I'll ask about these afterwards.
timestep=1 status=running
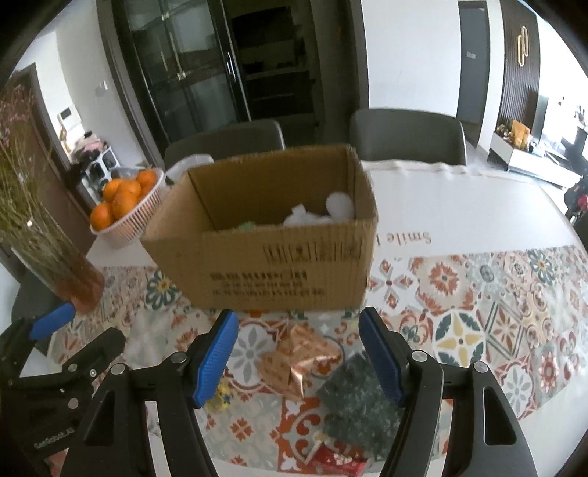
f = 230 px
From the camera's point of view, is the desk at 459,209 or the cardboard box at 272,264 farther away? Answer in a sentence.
The more distant is the desk.
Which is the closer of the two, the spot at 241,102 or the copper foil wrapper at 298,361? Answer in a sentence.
I'd say the copper foil wrapper at 298,361.
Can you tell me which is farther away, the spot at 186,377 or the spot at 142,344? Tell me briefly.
Looks like the spot at 142,344.
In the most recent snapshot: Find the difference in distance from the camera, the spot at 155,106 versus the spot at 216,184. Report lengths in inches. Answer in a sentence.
Depth difference is 31.7in.
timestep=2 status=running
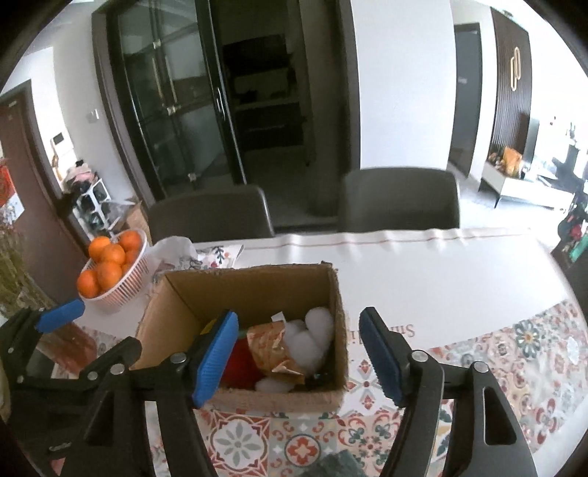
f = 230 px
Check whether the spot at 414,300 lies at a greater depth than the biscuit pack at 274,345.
yep
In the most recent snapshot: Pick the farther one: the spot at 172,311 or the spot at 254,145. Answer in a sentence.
I think the spot at 254,145.
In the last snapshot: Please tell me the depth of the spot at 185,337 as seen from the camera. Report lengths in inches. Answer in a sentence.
The spot at 185,337 sits about 12.0in away.
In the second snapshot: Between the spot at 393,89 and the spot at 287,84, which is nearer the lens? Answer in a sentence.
It's the spot at 393,89.
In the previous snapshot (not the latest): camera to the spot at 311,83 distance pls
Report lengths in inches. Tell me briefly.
Roughly 45.8in.
